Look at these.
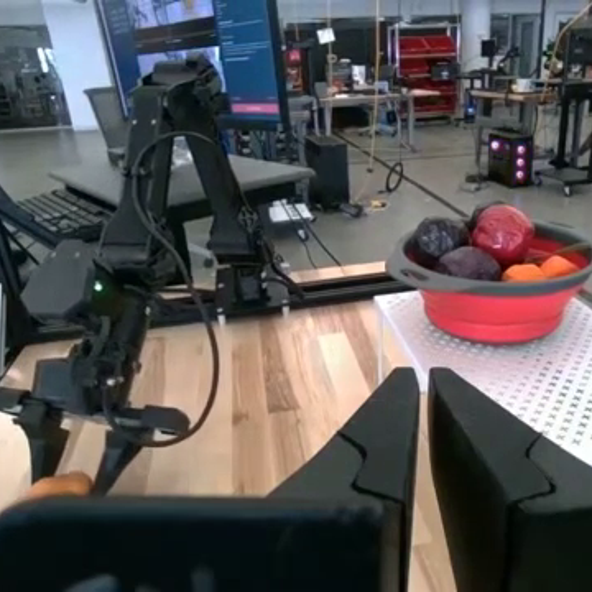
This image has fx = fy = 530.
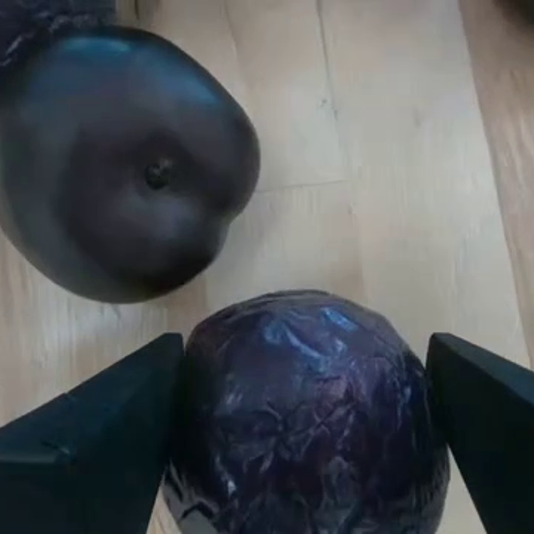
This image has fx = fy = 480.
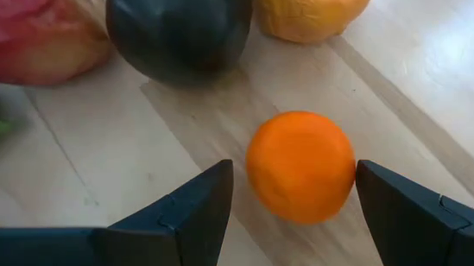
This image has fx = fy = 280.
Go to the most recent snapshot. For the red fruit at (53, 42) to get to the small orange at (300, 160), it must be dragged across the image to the right.
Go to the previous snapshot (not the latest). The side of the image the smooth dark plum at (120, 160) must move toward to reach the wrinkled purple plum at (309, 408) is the right.
